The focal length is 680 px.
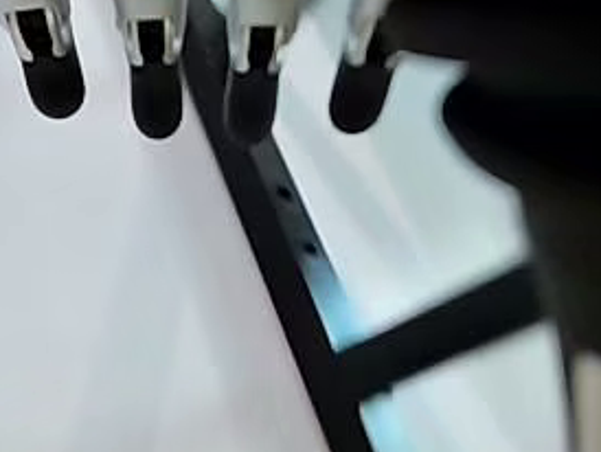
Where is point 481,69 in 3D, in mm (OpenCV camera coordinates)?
(17, -15, 65)

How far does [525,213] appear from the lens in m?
0.074

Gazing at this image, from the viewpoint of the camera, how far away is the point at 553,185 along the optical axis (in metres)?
0.067

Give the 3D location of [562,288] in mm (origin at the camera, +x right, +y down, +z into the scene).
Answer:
(29, 7, 78)

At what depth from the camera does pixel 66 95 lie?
0.164 m

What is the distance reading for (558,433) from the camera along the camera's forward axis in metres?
0.405

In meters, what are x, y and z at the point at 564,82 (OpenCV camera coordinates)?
(0.023, -0.012, 0.061)

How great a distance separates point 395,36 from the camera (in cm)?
7.0

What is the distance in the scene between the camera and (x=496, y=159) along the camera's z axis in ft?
0.231

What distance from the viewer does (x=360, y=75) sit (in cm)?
18.9

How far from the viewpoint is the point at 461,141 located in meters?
0.073

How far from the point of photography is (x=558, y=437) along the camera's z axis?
40.4 centimetres
